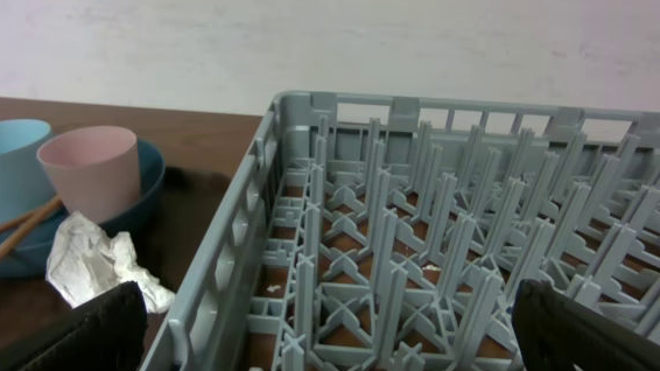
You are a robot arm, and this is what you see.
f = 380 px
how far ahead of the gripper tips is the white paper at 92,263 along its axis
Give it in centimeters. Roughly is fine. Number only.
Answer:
15
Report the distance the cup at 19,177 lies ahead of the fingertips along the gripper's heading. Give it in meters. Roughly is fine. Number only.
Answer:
0.22
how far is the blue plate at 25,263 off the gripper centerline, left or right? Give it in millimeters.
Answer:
left by 223
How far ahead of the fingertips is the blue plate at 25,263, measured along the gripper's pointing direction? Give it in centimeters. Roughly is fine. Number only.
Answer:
16
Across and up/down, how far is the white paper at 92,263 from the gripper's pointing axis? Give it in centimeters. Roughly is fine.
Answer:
left by 17, down by 10
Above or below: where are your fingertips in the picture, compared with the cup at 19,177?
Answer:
below
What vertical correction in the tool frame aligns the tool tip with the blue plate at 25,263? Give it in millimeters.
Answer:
down by 106
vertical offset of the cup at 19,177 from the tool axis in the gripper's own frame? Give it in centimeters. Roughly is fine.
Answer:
down by 7
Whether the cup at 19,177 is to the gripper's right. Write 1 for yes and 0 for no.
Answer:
0
